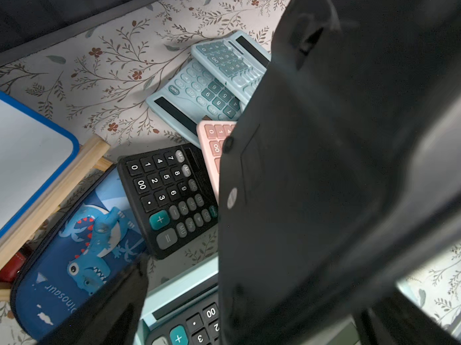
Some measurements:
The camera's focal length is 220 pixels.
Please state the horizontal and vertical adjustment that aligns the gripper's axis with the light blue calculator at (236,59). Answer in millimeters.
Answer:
Left: 11 mm; up: 42 mm.
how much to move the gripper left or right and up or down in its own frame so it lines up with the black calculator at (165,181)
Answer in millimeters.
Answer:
Left: 98 mm; down: 77 mm.
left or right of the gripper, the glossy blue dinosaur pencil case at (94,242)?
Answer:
Left.
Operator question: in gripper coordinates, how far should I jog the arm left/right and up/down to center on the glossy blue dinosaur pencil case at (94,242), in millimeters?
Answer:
Left: 181 mm; down: 133 mm.
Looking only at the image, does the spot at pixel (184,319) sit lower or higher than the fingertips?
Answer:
Lower.
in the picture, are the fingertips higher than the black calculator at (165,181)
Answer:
No.
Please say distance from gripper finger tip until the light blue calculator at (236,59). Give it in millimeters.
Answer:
314 mm.
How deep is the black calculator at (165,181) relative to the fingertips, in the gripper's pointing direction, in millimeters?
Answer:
170 mm.
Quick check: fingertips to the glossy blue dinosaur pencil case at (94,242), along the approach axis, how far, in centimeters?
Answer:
13.1 cm.
